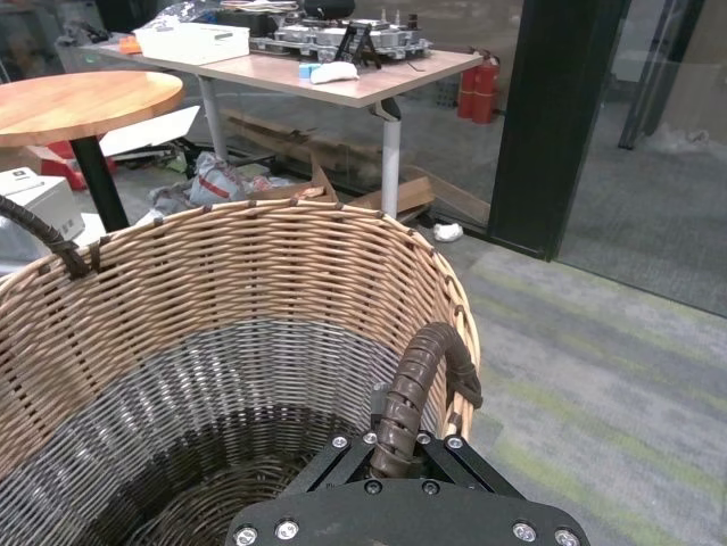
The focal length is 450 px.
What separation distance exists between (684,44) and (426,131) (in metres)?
1.718

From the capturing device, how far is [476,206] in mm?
2101

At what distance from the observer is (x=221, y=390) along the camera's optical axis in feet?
1.427

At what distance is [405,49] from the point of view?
1449mm

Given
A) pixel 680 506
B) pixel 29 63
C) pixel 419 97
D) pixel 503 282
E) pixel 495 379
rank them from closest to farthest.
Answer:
pixel 680 506 → pixel 495 379 → pixel 503 282 → pixel 419 97 → pixel 29 63

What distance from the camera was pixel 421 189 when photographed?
1.892 m

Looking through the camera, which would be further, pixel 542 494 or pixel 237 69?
pixel 237 69

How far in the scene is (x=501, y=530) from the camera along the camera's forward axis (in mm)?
111

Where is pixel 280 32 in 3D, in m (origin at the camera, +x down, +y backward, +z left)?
(-0.821, -1.526, 0.284)

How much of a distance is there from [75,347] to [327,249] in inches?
8.42

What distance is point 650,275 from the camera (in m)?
1.707

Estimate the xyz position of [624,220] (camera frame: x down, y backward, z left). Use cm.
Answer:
(-24.1, -203.4, -118.8)

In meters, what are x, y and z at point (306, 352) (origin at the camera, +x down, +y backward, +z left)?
(0.078, -0.443, 0.056)

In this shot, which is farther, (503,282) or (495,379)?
(503,282)

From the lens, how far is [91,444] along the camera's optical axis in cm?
35.2

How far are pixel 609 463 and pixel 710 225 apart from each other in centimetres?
143.3

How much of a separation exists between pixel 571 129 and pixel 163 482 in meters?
1.597

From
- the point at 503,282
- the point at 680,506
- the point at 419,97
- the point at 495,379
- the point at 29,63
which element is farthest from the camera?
the point at 29,63

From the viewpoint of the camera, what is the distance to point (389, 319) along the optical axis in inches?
15.72

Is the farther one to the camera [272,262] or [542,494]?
[542,494]

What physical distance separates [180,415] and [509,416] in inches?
40.93

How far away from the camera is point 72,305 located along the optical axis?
32.3 centimetres

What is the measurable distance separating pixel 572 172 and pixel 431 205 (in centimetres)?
66.7
